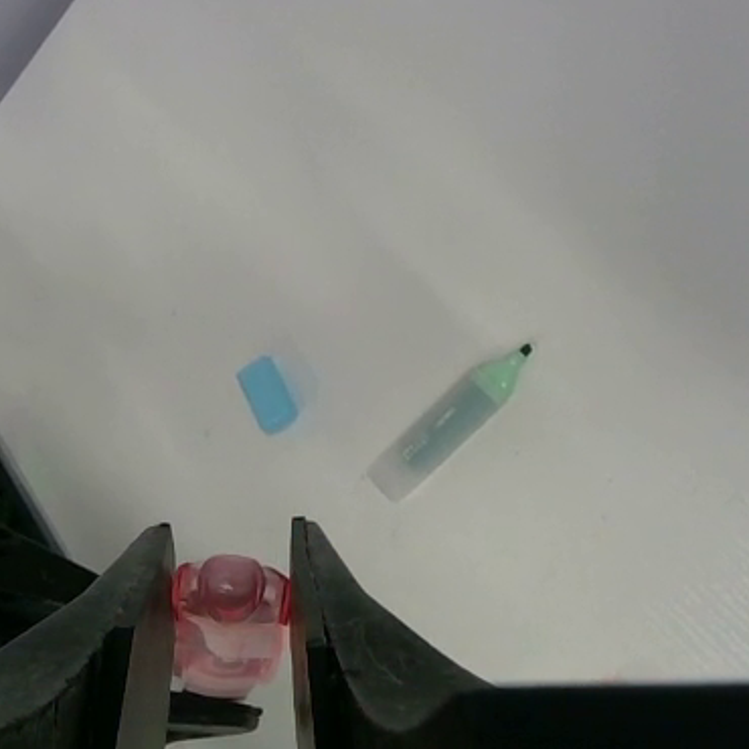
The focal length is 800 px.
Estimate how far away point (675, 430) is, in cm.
36.4
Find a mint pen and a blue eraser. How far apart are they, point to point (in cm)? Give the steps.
Mint pen: pixel (452, 424), depth ≈ 41.0 cm
Blue eraser: pixel (268, 389), depth ≈ 46.4 cm
Gap across the image ≈ 9.6 cm
Depth gap = 46.4 − 41.0 = 5.4 cm
Total distance = √(gap across the image² + depth gap²) = √(9.6² + 5.4²) = 11.0 cm
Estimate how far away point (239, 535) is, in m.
0.470
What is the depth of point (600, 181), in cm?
39.2
